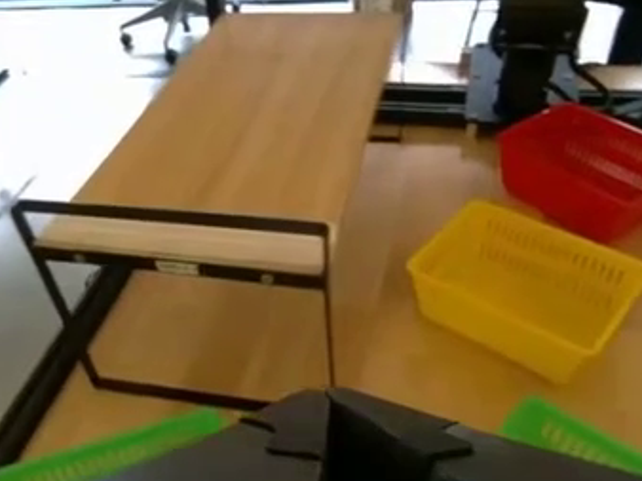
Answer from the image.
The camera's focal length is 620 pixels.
1. If the red basket @ (595,158) gets towed away from the middle of the image, which side goes first, right or left?
right
2. Suppose the photo fades out column by column, beginning on the right. Is the red basket @ (595,158) gone before the middle of the picture?
yes
